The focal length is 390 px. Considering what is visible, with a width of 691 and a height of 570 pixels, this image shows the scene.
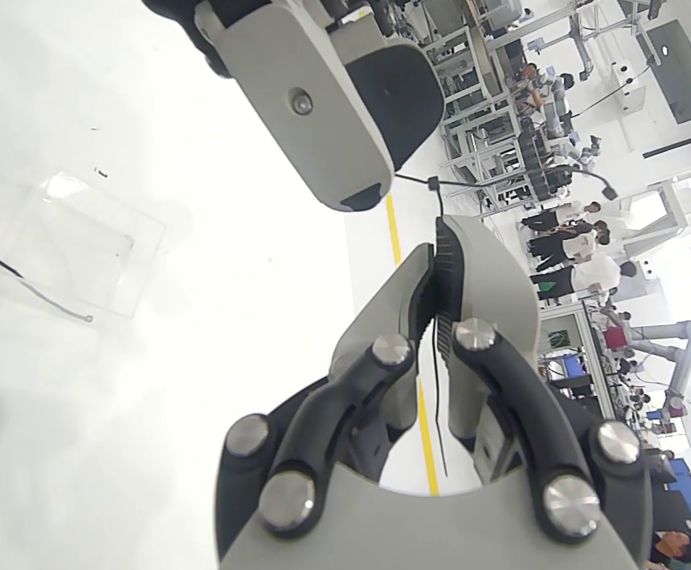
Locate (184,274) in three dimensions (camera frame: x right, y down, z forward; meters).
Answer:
(-0.167, -0.012, 0.441)

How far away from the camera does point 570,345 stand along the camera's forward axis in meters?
2.737

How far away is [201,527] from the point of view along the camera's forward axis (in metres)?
0.395

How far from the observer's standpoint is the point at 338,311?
0.646m

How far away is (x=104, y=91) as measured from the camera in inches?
15.88

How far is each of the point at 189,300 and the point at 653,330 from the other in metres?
3.142

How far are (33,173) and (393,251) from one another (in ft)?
7.260

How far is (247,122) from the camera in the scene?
570mm

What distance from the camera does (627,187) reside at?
566.8 centimetres

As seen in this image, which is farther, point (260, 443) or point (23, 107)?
point (23, 107)

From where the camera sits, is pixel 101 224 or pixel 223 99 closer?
pixel 101 224

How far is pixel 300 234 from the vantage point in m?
0.612

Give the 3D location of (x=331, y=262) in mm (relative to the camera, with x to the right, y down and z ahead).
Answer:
(-17, -37, 664)

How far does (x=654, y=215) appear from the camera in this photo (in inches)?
227.81

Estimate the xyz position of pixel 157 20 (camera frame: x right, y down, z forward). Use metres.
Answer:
(-0.232, -0.321, 0.469)

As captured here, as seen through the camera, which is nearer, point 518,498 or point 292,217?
point 518,498

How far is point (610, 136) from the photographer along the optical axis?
5693 millimetres

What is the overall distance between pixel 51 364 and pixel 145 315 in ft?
0.278

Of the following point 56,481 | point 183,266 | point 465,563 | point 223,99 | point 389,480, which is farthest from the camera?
point 389,480

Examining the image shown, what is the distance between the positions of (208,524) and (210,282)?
23.9cm

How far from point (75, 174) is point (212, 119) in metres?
0.200

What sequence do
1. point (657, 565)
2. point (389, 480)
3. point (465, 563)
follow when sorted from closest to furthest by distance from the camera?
point (465, 563), point (389, 480), point (657, 565)

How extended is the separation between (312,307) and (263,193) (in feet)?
0.593
